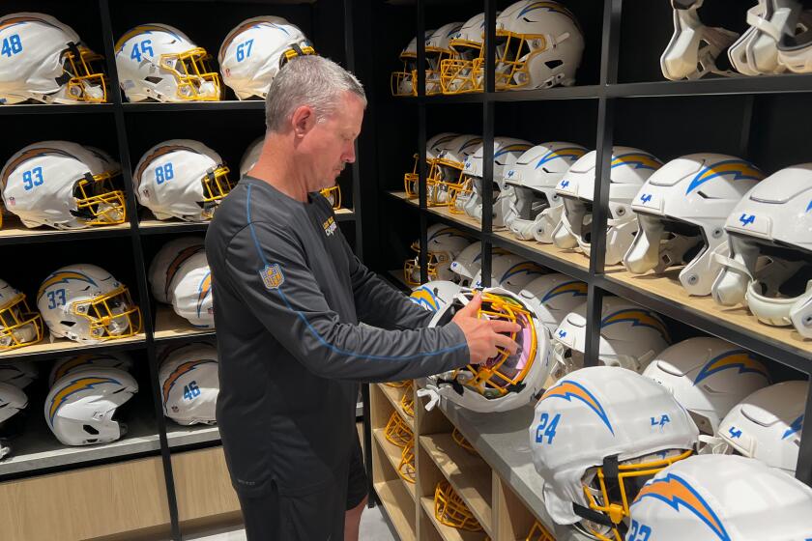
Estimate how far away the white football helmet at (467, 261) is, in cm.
249.8
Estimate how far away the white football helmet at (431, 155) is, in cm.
268.8
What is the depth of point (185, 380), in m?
2.62
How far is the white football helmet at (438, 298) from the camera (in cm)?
208.2
